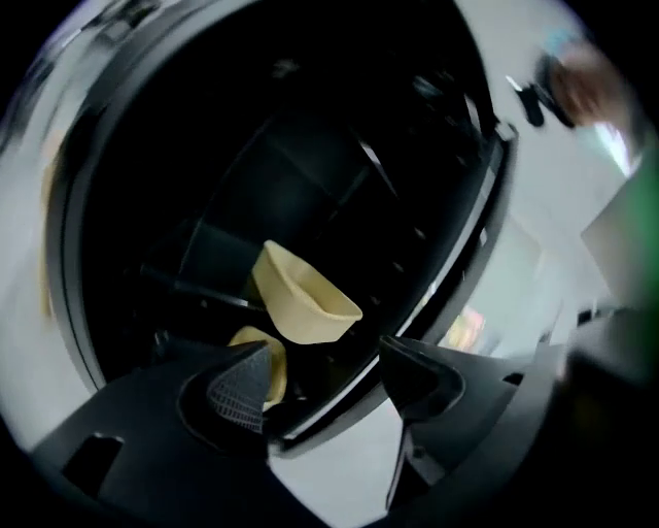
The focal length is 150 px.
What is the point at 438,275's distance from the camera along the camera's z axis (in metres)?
0.203

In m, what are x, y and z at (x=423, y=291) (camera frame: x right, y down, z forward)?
(0.140, 0.042, 0.208)

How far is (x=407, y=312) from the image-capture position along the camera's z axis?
211mm

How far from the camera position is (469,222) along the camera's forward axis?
18.8 centimetres

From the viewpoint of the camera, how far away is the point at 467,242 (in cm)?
18.5

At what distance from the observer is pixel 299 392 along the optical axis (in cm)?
23.6

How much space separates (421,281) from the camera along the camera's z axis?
0.211m

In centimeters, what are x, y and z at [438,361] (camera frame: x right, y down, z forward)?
(4.1, 3.7, 4.5)

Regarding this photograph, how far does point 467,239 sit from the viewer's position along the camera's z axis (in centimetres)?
18.6

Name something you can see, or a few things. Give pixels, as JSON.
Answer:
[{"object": "yellow container", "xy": [302, 301]}]

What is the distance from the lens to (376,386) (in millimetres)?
201
